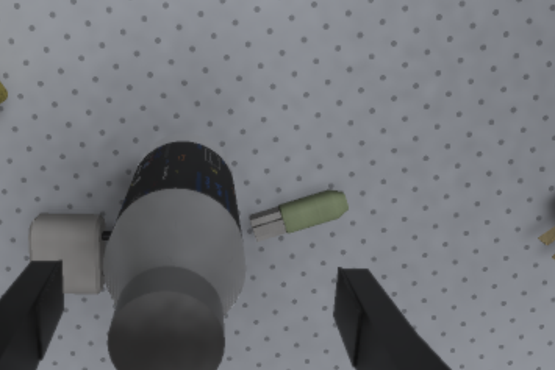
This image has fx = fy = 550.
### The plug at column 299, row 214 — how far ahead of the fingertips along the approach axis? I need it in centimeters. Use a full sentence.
In the gripper's forward direction, the gap from the tips to the plug at column 299, row 214 measures 11.6 cm.

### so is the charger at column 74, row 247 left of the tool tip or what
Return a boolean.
True

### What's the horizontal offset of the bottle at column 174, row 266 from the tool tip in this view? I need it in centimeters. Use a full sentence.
Lining my fingers up with the bottle at column 174, row 266 takes a sideways move of 0.7 cm left.

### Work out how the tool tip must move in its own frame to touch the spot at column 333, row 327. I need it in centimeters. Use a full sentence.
To touch the spot at column 333, row 327, the robot must shift its gripper 6.8 cm right, 10.0 cm down and 12.6 cm forward.

